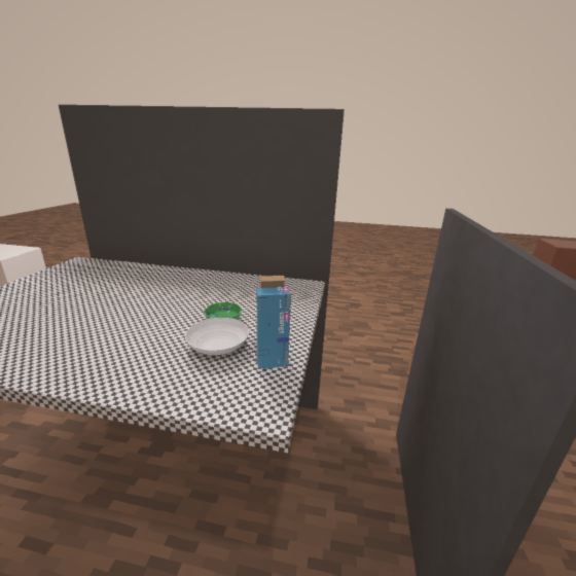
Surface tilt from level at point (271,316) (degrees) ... 90
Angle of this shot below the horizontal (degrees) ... 23
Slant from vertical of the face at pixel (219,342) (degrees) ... 88
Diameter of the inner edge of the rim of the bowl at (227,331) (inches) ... 5
